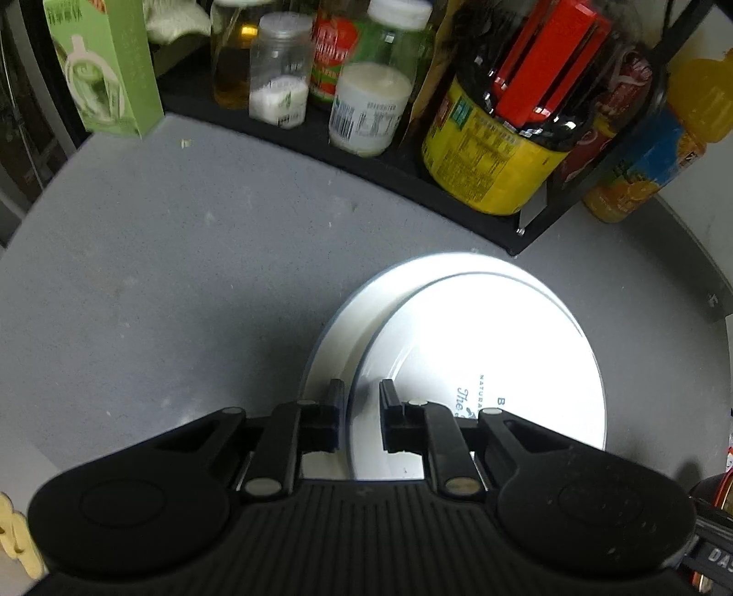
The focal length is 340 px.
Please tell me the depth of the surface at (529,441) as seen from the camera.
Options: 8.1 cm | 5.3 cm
8.1 cm
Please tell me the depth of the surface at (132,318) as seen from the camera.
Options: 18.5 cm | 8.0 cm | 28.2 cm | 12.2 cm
18.5 cm
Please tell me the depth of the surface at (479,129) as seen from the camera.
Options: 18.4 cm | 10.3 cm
18.4 cm
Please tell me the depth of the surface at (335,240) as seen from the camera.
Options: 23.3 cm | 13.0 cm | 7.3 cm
23.3 cm
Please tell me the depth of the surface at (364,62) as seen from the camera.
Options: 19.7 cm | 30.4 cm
19.7 cm
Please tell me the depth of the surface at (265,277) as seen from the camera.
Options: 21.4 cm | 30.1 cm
21.4 cm
